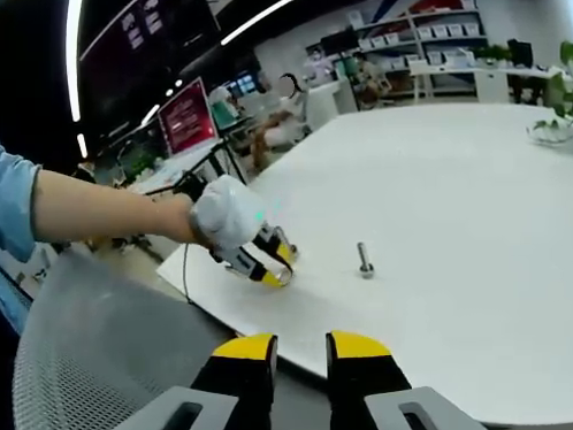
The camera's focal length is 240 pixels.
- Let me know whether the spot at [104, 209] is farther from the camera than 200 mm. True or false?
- True.
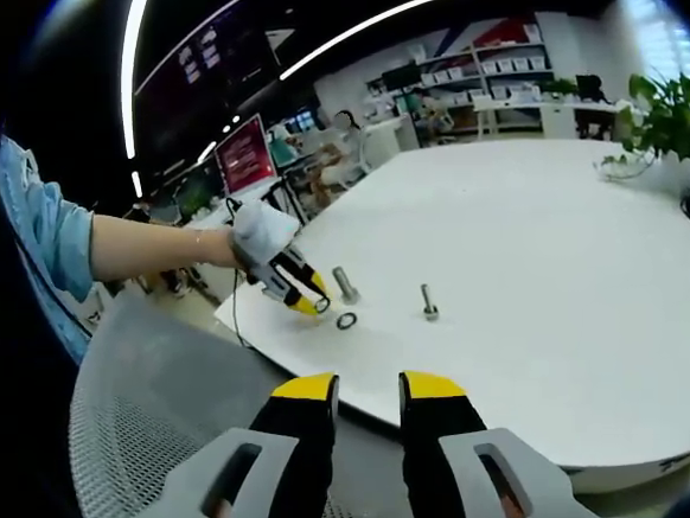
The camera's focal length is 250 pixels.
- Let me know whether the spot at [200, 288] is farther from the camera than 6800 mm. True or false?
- False.
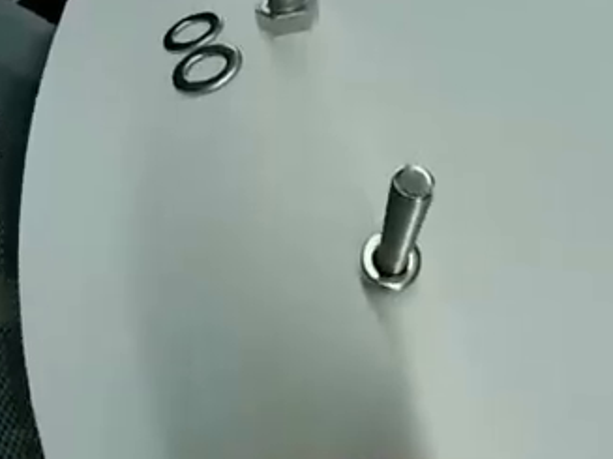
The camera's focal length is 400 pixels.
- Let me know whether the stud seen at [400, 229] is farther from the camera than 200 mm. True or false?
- False.
